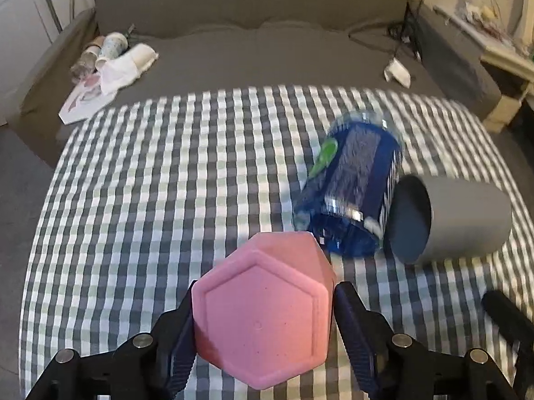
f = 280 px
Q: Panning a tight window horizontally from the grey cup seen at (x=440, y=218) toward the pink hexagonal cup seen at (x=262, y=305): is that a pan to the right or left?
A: left
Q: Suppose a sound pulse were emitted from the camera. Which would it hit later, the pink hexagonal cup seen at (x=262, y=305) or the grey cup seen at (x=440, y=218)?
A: the grey cup
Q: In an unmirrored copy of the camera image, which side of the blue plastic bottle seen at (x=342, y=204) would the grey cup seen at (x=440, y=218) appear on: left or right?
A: right
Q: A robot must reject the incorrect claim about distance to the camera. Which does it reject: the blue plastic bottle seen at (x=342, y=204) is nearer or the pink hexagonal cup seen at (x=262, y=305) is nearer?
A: the blue plastic bottle is nearer
